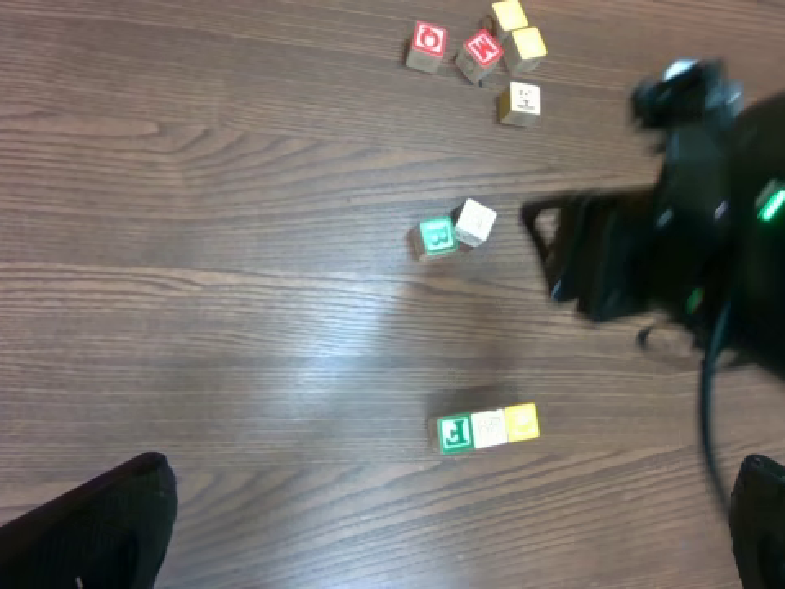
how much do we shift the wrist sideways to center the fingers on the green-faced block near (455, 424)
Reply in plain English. 0.8cm right, approximately.
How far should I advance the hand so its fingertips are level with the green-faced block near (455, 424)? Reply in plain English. Approximately 28.1cm.
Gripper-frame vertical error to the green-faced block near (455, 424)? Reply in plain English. Shift 22.0cm down.
